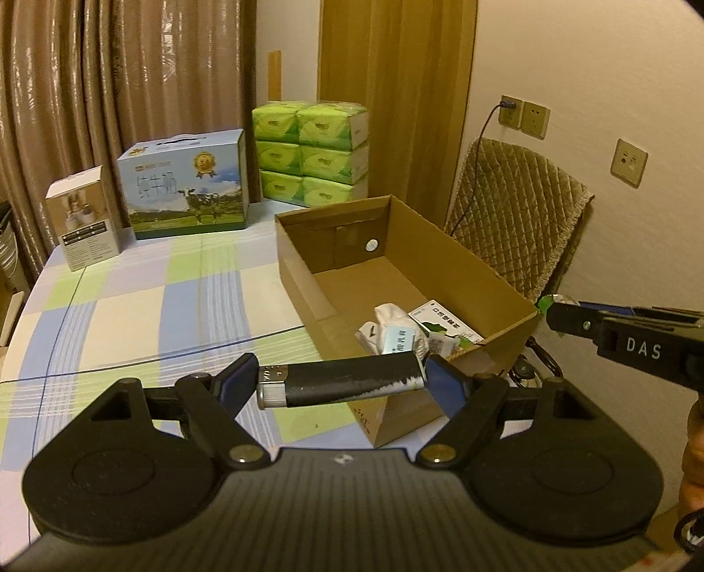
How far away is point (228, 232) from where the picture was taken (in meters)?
0.705

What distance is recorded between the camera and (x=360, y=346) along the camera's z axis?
289 mm

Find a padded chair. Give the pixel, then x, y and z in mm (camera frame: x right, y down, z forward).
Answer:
[515, 219], at (469, -164, 804)

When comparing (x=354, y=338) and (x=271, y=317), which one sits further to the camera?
(x=271, y=317)

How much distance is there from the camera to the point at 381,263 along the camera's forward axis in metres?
0.629

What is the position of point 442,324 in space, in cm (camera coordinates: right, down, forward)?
(14.3, 6.5, 45.7)

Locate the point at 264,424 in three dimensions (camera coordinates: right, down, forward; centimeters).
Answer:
(-9.5, 17.3, 35.9)

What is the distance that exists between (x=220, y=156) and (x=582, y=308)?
2.136 feet

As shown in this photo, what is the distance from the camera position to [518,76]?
27.74 inches

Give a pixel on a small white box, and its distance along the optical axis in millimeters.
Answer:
[83, 217], 520 millimeters

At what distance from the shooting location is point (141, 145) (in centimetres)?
61.0

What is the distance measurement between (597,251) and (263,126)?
2.918 ft

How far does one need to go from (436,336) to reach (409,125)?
70.5 centimetres

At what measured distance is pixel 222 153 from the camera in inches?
23.64

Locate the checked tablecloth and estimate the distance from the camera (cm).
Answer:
[145,303], 50.8 cm

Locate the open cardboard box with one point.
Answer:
(408, 229)

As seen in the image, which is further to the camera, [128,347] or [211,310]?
[211,310]

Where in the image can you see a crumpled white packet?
(390, 328)

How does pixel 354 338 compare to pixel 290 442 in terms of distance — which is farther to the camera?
pixel 290 442

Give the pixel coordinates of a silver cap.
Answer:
[273,395]

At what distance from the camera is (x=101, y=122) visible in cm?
105.8

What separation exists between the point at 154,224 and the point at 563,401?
0.776 metres

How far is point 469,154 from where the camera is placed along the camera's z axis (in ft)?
2.964
